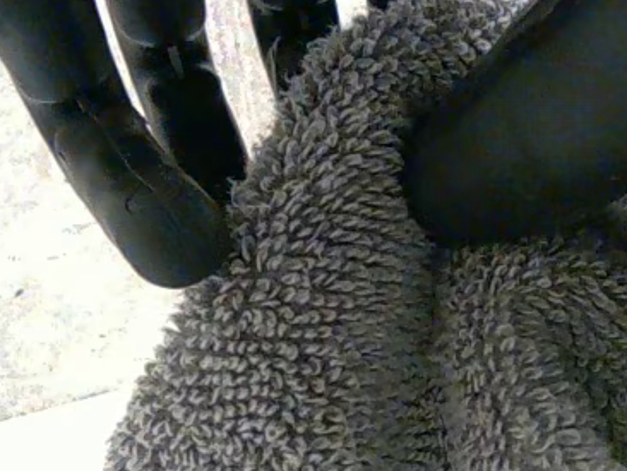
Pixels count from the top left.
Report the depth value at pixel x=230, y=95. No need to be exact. 62 cm
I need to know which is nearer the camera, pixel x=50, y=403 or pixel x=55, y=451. Pixel x=55, y=451
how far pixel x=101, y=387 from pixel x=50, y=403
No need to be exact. 4 cm
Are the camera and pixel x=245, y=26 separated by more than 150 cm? No
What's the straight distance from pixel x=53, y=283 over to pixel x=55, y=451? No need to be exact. 16 cm
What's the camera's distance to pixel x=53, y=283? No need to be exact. 57 cm
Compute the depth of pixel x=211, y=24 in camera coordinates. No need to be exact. 61 cm
